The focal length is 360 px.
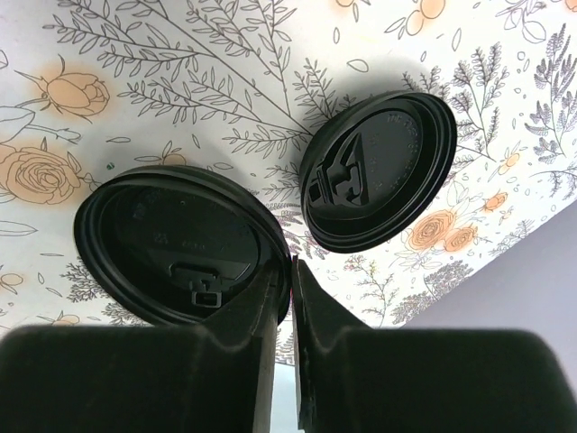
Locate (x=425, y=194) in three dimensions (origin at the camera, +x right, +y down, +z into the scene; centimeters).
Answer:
(8.1, -1.5, 20.8)

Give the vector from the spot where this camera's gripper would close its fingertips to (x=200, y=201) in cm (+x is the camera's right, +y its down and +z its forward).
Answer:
(-3.6, -2.7, 0.2)

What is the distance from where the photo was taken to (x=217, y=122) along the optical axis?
0.151 m

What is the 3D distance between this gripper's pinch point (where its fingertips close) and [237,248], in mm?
29

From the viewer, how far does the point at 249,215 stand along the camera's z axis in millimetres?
143

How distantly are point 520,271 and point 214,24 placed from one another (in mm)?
361

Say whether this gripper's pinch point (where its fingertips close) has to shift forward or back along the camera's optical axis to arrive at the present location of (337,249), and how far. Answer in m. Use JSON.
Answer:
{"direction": "forward", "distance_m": 0.049}

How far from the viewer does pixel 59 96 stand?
124 millimetres

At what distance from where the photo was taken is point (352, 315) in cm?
8.7

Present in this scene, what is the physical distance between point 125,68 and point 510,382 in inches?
5.54

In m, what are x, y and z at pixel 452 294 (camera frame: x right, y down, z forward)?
(0.163, 0.074, 0.352)

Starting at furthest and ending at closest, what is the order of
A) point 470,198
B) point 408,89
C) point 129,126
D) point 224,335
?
point 470,198, point 408,89, point 129,126, point 224,335

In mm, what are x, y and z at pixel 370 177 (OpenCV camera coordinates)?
(44, -24, 193)

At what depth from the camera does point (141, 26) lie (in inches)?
4.69

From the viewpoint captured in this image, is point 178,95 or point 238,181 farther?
point 238,181

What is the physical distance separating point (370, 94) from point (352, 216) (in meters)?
0.072

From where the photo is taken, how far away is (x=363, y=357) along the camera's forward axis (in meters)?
0.041

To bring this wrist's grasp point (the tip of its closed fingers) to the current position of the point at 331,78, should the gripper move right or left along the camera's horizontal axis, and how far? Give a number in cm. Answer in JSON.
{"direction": "right", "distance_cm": 2.0}

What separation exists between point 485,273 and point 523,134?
0.167m

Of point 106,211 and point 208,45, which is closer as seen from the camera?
point 208,45

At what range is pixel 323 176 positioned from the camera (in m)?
0.182

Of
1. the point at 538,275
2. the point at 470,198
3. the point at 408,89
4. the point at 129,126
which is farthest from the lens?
the point at 538,275

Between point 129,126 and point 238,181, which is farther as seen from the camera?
point 238,181

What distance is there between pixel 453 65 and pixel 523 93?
61mm

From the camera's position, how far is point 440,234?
0.270 m

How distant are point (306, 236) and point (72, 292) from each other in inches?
5.22

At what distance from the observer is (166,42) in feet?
0.410
